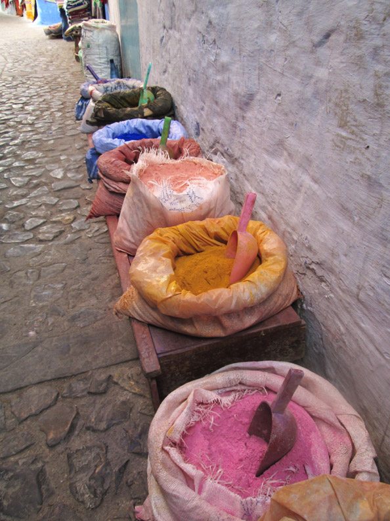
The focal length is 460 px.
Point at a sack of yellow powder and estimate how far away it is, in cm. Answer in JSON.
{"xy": [212, 303], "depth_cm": 114.5}
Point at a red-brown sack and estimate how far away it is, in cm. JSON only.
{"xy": [131, 154], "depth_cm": 183.9}
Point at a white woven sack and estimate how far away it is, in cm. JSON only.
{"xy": [168, 203], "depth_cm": 148.4}
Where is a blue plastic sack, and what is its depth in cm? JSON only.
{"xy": [134, 127], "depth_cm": 215.5}
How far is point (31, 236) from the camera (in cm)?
205.1
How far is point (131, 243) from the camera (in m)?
1.573
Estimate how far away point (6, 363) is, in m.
1.466
